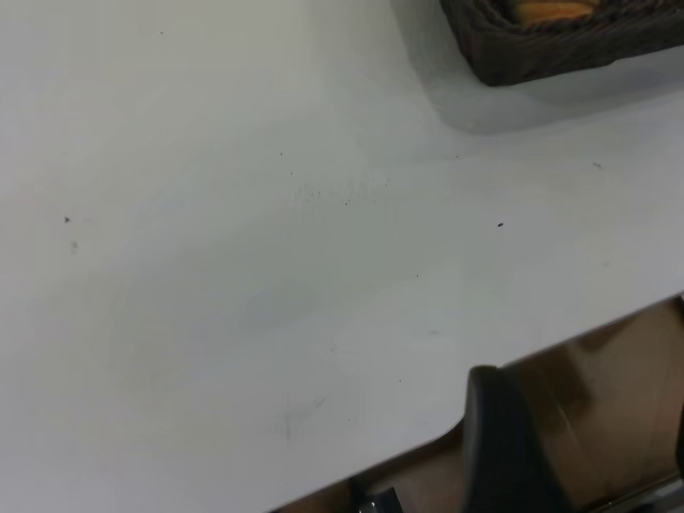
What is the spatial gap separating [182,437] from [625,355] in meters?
0.924

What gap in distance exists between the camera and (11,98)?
484 mm

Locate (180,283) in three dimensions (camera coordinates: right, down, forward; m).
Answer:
(-0.112, 0.013, 0.435)

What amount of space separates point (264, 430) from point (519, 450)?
12.80 inches

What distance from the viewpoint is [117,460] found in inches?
15.62

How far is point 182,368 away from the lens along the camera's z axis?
1.363ft

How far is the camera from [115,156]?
1.535ft

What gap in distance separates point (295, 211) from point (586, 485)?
0.846m

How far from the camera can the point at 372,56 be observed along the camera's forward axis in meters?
0.497

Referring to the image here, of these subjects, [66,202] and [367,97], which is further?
[367,97]

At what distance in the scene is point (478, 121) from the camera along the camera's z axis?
0.478 m

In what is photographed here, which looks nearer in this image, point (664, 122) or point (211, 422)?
point (211, 422)

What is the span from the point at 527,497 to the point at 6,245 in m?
0.442

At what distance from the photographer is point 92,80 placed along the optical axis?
489 mm

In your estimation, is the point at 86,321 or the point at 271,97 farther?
the point at 271,97

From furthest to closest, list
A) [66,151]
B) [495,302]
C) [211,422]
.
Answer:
1. [66,151]
2. [495,302]
3. [211,422]

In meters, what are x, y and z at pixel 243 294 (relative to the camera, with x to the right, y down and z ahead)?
(-0.070, 0.020, 0.432)

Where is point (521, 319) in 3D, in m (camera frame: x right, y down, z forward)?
(0.112, 0.036, 0.427)

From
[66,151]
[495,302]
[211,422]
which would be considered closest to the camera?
[211,422]

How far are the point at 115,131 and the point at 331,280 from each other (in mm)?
193

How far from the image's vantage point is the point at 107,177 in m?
0.462

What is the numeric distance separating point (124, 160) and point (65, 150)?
0.043 m

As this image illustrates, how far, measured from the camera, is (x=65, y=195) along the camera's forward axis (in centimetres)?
45.7
